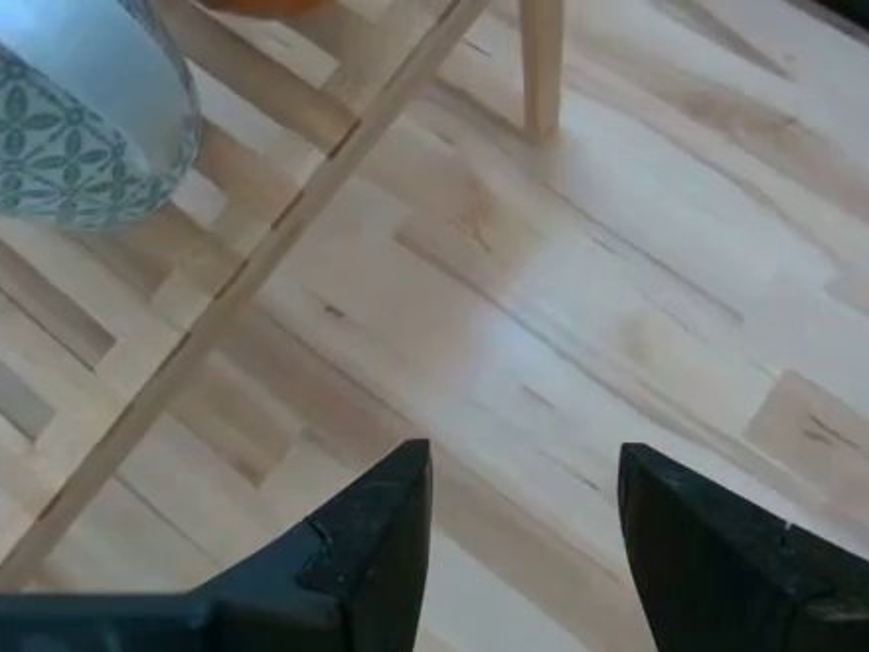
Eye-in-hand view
> How far must the end effector travel sideways and vertically to aim directly at the blue-patterned mug, in meters?
left: 0.103 m, up: 0.060 m
> In the approach direction, what's the distance between the fingertips and the blue-patterned mug, in meters?
around 0.043 m
